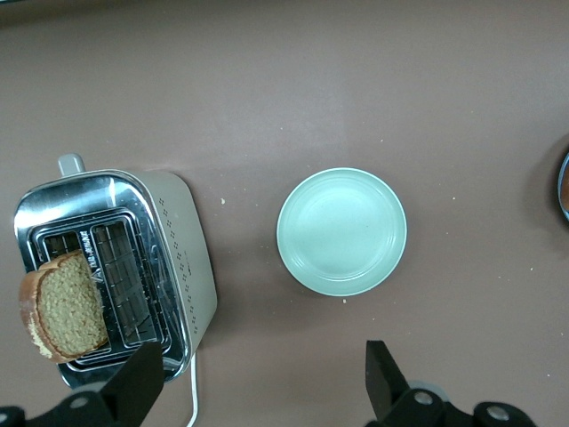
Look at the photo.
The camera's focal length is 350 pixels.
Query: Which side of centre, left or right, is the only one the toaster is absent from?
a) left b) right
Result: b
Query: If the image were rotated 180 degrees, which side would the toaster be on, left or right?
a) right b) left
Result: a
